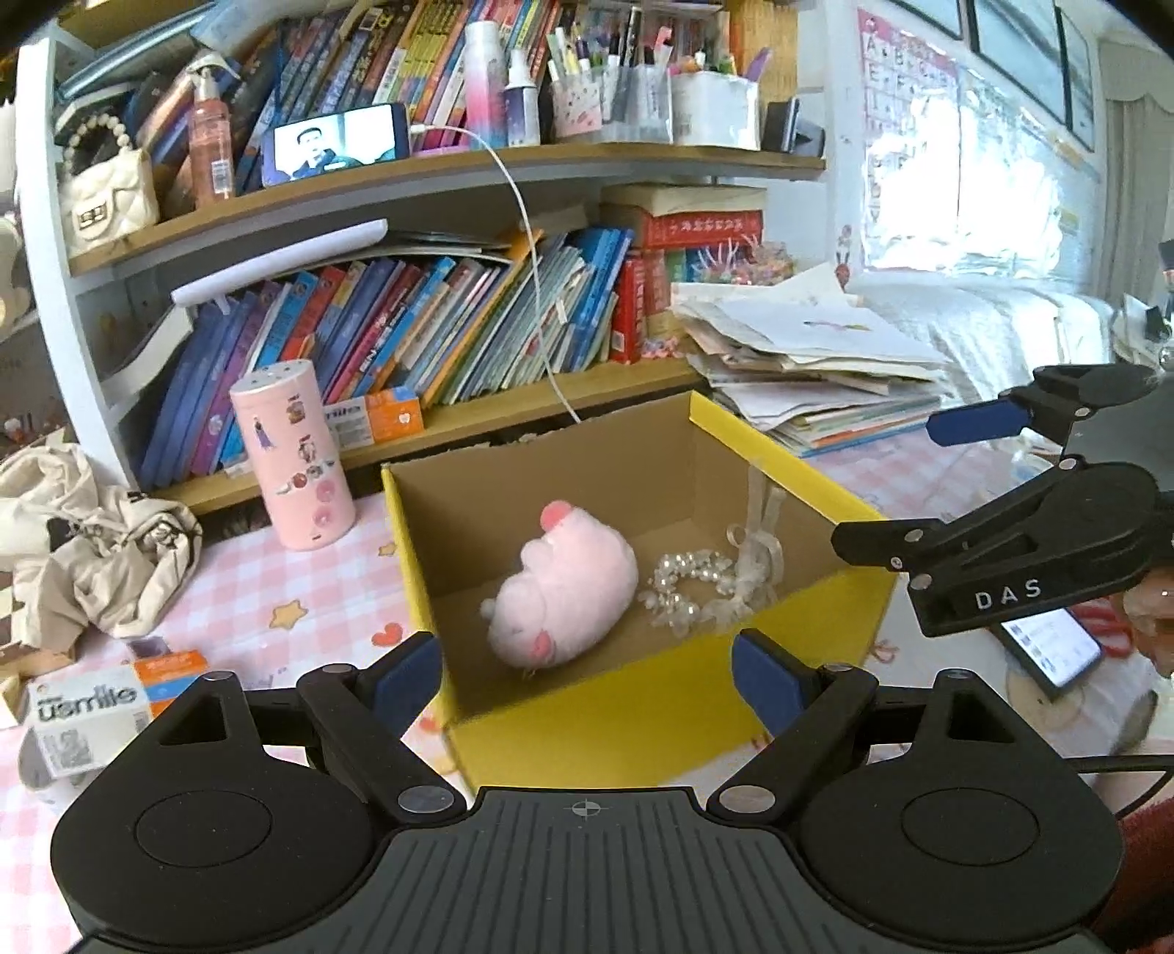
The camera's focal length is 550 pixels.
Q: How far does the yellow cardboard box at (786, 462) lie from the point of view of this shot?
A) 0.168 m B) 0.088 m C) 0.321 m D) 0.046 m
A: C)
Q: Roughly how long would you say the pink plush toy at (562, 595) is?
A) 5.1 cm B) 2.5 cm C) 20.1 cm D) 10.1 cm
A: D)
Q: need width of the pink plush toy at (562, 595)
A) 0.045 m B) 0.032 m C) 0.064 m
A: C)
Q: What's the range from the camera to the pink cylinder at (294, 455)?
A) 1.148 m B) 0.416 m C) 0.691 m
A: B)
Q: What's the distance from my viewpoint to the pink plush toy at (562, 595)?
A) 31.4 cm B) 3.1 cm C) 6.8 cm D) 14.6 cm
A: A)
